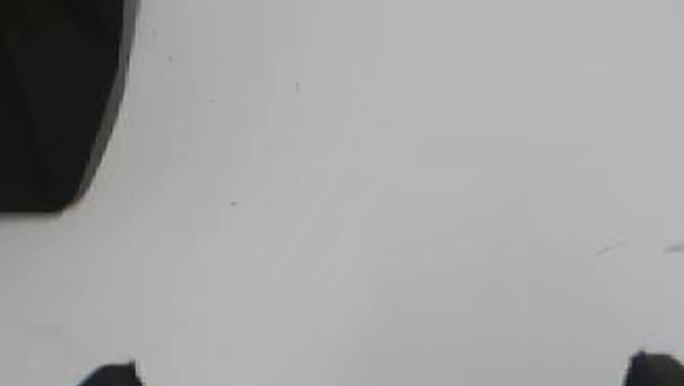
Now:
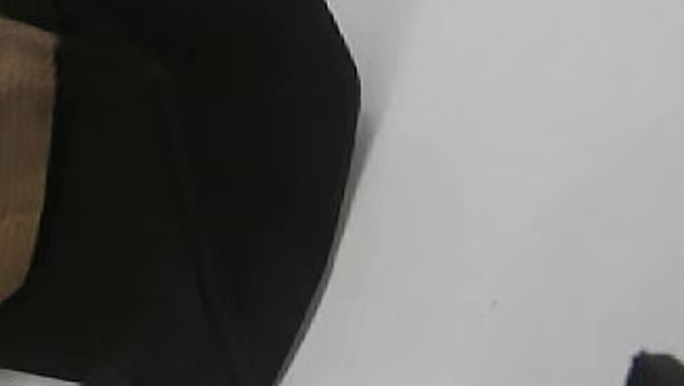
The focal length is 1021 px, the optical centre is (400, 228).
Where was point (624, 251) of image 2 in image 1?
[417, 21]
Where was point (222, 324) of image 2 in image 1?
[7, 53]
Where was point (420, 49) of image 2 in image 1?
out of view
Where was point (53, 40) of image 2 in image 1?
out of view
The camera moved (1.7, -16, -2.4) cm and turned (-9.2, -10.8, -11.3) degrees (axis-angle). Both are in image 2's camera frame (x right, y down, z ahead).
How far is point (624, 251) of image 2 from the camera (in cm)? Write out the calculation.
In image 1: (417, 21)
Lens distortion: small
With the camera's turn undone = (417, 21) rotated by (9.2, 10.8, 11.3) degrees = (678, -136)
Shift in y = -136 − 251 = -387 px
Pixels from centre = -136 − 228 = -364 px
Depth = (focal length × move down − pixels from centre × move ahead) ÷ shift = (1021 × (-16) − (-364) × (-2.4)) ÷ (-387) = (-16336 − 873.6) ÷ (-387) = -17209.6 ÷ (-387) = 44.5 cm
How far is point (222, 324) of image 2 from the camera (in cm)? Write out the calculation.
In image 1: (7, 53)
Lens distortion: small
With the camera's turn undone = (7, 53) rotated by (9.2, 10.8, 11.3) degrees = (259, -164)
Shift in y = -164 − 324 = -488 px
Pixels from centre = -164 − 228 = -392 px
Depth = (focal length × move down − pixels from centre × move ahead) ÷ shift = (1021 × (-16) − (-392) × (-2.4)) ÷ (-488) = (-16336 − 940.8) ÷ (-488) = -17276.8 ÷ (-488) = 35.4 cm
